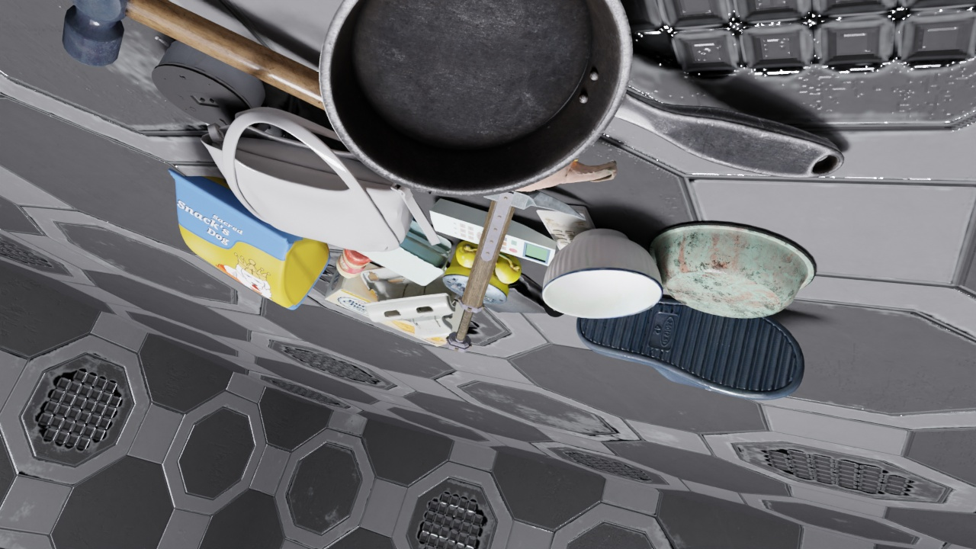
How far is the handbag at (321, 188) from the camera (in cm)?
64.0
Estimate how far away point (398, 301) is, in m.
1.069
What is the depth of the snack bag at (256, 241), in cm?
85.6
